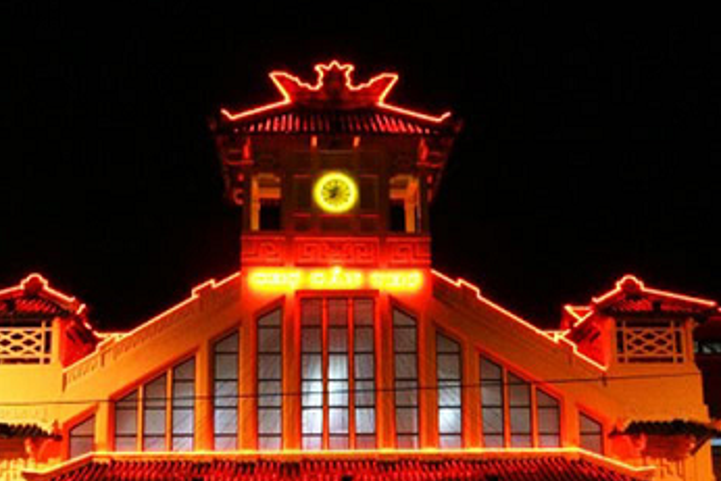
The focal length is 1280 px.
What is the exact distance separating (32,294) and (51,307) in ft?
1.96

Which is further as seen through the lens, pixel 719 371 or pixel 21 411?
pixel 719 371

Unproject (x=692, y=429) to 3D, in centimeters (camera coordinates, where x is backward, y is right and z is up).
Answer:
(-3319, 859, -491)

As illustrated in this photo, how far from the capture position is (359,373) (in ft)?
113

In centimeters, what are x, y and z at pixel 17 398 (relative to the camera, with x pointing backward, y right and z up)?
(-3352, -912, -421)

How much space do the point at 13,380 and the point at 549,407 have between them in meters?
14.4

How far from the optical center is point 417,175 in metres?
37.0

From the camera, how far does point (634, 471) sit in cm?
3227

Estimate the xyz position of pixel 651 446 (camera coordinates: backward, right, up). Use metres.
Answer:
(-34.10, 7.73, -5.49)

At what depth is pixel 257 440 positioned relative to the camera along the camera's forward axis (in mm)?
33633

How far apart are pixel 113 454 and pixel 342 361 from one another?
260 inches

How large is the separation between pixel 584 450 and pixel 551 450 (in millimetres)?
893

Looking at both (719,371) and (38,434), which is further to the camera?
(719,371)

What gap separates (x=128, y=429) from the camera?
33.7 metres

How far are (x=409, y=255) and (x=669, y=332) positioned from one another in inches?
292

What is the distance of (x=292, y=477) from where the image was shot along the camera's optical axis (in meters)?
31.6

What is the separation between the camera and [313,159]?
36760 mm

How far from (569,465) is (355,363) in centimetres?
629

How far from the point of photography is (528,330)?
3470 cm

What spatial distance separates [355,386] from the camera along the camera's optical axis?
34.2 meters
